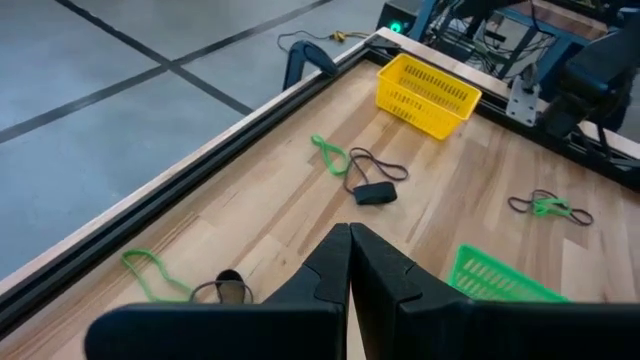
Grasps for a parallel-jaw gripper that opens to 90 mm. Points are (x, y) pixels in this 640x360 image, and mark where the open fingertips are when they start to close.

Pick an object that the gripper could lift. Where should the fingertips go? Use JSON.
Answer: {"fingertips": [[219, 309], [228, 265]]}

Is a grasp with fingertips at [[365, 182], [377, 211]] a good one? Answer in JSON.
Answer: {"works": true}

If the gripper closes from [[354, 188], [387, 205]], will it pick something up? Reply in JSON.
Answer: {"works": false, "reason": "slips"}

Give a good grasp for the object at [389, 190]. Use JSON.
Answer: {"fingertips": [[369, 181], [378, 212]]}

